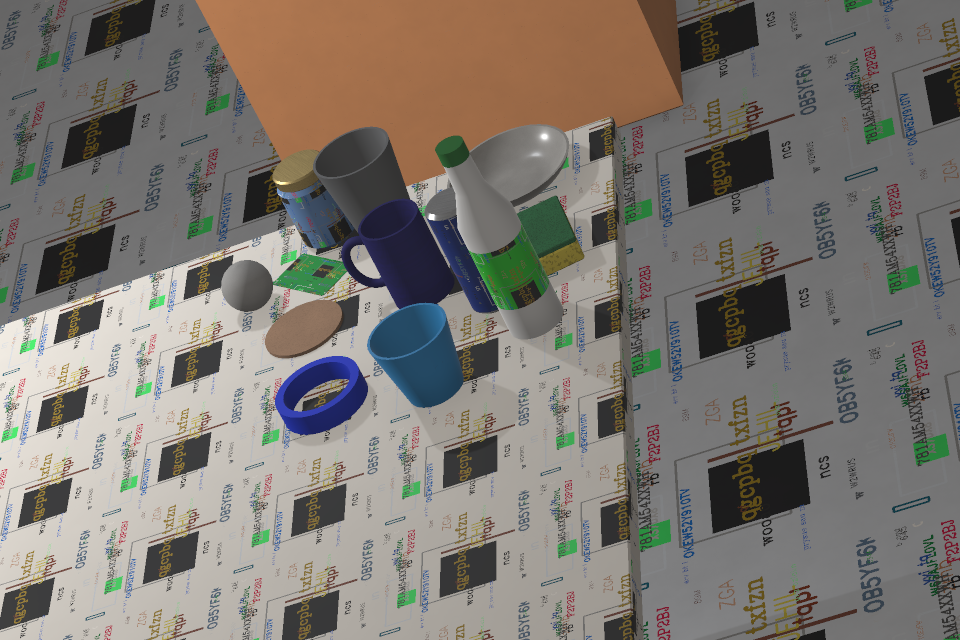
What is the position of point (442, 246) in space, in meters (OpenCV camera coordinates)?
(-0.039, -0.076, 3.385)

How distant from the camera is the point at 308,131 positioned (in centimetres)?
481.6

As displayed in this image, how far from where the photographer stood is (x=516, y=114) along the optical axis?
4795 millimetres

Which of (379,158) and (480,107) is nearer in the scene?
(379,158)

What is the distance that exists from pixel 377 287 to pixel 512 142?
0.251m

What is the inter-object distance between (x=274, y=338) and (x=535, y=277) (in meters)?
0.358

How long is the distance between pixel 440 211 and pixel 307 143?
1.492 meters

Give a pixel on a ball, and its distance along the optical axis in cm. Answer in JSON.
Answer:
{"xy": [247, 285], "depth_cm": 357.8}

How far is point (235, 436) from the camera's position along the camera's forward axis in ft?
11.278

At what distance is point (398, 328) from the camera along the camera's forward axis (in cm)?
335.9

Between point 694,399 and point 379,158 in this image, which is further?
point 694,399

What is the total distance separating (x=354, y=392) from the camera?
11.088ft

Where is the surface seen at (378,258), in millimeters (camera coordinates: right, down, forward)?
(-106, -64, 3452)

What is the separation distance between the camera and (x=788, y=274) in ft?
14.294

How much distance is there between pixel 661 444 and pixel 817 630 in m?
0.466

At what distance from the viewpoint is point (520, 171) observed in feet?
11.854

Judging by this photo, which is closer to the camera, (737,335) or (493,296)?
(493,296)

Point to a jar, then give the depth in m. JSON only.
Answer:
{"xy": [310, 202], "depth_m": 3.614}

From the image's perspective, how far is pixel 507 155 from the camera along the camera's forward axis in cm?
363.7
